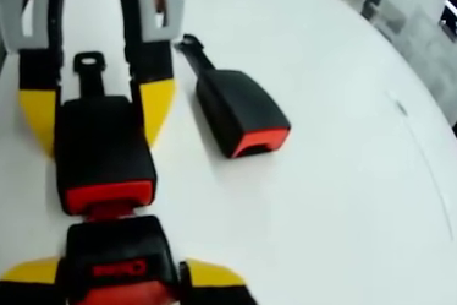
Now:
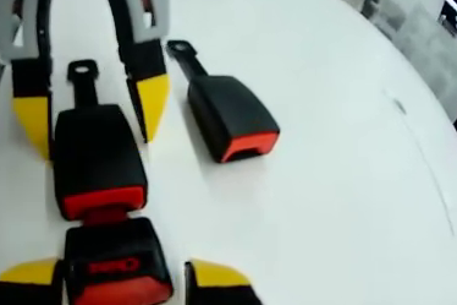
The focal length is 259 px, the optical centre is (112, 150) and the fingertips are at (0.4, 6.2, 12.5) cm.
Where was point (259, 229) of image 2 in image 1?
[269, 227]
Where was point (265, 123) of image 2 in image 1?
[276, 118]
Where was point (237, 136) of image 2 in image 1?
[249, 131]
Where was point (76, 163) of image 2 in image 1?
[81, 156]
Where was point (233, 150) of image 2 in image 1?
[244, 145]
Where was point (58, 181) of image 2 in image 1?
[60, 175]
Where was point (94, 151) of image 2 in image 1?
[102, 143]
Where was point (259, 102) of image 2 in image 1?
[269, 97]
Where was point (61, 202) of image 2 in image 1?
[64, 196]
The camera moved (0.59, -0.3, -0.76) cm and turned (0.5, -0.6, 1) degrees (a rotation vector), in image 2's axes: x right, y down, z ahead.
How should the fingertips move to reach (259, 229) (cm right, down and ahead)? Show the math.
Match in image 1: (269, 227)
Lens distortion: too large to triangulate
Estimated depth ≈ 14.4 cm
Right of the camera ≈ 9.7 cm
Down from the camera ≈ 5.2 cm
Offset = (right, down, depth) - fingertips = (9.7, 5.2, 14.4) - (0.4, 6.2, 12.5) = (9.3, -1.0, 1.9) cm
Between the fingers? no
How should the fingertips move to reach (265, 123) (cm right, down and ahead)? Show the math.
Match in image 1: (276, 118)
Lens distortion: too large to triangulate
Estimated depth ≈ 15.5 cm
Right of the camera ≈ 10.5 cm
Down from the camera ≈ -1.9 cm
Offset = (right, down, depth) - fingertips = (10.5, -1.9, 15.5) - (0.4, 6.2, 12.5) = (10.1, -8.1, 3.0) cm
Between the fingers? no
